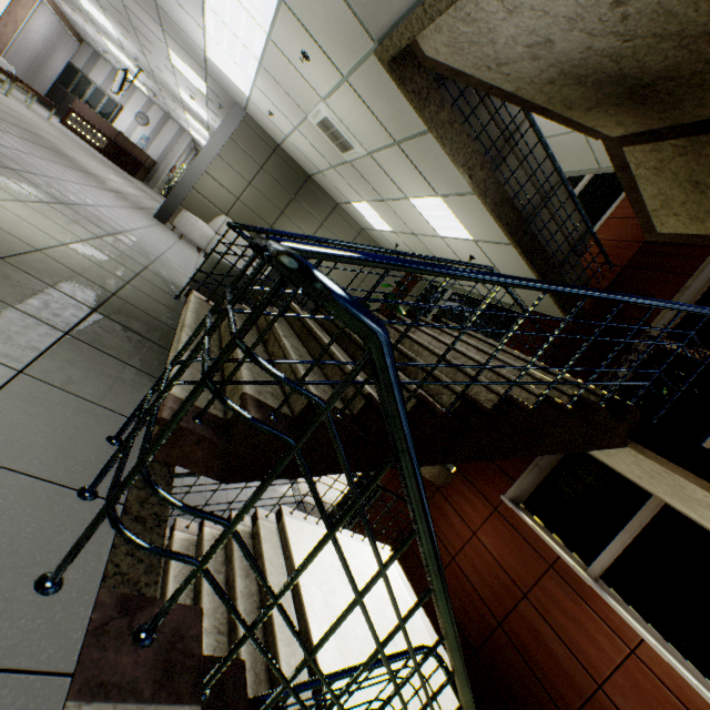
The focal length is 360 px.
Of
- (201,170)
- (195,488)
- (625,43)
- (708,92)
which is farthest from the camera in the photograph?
(201,170)

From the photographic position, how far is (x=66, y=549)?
94 centimetres

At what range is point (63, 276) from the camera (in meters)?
2.35

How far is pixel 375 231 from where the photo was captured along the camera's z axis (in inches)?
377

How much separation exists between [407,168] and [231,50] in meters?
3.78

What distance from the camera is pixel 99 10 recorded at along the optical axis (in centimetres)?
947

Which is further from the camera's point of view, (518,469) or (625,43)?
(518,469)

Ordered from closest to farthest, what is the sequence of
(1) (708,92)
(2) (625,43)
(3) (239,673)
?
(3) (239,673)
(2) (625,43)
(1) (708,92)

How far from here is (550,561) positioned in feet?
14.8

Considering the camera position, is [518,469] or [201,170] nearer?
[518,469]

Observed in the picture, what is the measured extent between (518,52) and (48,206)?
15.3 feet

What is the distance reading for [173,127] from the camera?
685 inches

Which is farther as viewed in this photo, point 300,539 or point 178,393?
point 300,539

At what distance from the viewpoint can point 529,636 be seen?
168 inches

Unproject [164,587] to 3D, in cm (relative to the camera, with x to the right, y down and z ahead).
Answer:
(-207, 253, 387)

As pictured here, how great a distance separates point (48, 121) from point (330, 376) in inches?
578

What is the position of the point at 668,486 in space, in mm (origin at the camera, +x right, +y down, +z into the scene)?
(2790, 1170, 3160)

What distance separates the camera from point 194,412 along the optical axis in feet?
5.32

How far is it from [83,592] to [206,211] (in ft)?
30.7

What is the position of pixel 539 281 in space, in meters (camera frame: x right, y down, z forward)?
(1.03, -0.41, 1.98)

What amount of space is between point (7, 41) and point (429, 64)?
54.0 feet

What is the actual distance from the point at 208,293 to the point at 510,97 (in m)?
4.16

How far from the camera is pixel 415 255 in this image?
4.37 metres
